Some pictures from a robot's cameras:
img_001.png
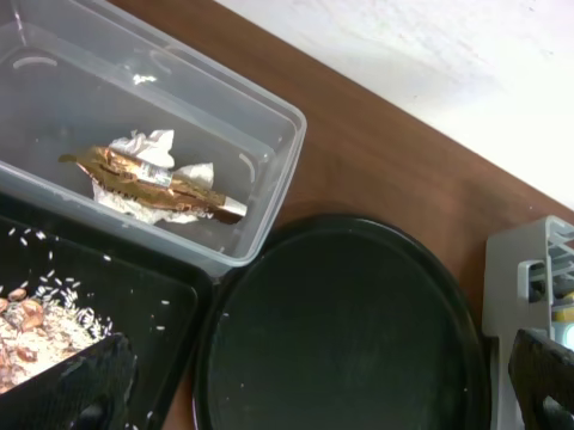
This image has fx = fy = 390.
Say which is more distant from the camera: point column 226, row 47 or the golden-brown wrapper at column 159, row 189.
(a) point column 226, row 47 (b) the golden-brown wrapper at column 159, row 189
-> a
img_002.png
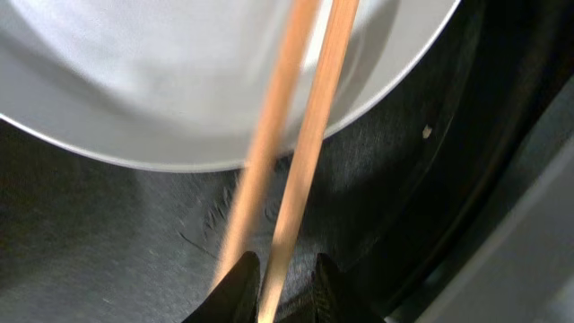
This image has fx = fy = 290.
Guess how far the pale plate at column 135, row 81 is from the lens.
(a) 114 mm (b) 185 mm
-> a
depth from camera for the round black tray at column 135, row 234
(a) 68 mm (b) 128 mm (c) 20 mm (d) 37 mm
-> b
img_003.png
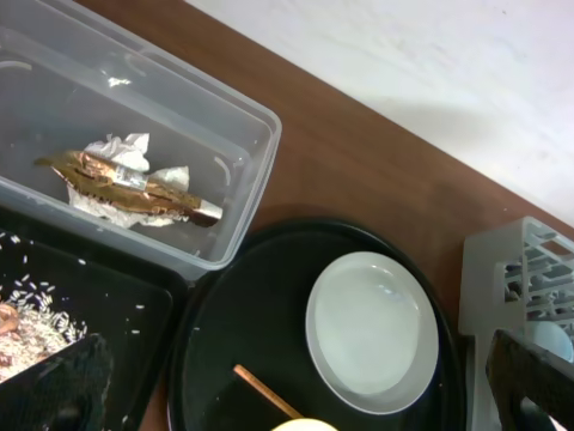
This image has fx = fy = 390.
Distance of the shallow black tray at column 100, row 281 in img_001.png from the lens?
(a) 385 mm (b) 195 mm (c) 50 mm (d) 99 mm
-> a
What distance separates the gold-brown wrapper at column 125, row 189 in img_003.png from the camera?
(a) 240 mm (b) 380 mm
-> b
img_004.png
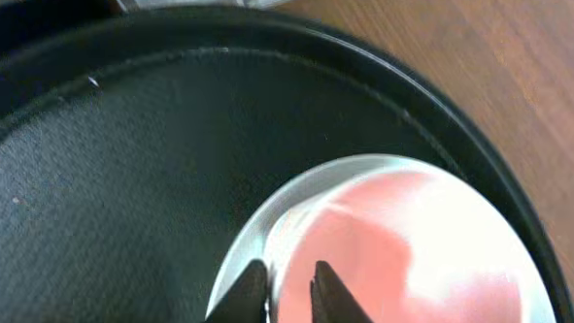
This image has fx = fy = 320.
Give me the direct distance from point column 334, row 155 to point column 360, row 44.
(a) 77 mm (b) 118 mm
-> a
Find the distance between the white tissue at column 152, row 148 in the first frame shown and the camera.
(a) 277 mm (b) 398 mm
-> b
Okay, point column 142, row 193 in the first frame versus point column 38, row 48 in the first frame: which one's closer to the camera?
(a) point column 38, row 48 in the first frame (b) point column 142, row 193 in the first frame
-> b
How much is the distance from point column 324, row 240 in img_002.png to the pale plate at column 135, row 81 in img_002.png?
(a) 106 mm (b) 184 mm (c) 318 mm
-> a
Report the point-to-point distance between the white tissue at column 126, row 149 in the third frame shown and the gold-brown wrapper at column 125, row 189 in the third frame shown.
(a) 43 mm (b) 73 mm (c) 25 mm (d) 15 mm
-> a
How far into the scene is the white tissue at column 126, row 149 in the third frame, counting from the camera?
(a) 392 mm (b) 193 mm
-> a
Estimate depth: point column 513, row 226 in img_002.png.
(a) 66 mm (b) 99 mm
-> b
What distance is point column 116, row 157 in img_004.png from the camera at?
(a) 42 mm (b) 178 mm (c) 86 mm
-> b
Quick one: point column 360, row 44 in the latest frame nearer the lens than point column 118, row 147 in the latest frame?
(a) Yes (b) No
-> b
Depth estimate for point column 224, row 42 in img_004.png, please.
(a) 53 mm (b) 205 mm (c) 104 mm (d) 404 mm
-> b
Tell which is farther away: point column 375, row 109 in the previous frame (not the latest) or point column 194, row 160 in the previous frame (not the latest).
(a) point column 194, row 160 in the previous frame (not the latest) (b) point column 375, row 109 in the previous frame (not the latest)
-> b
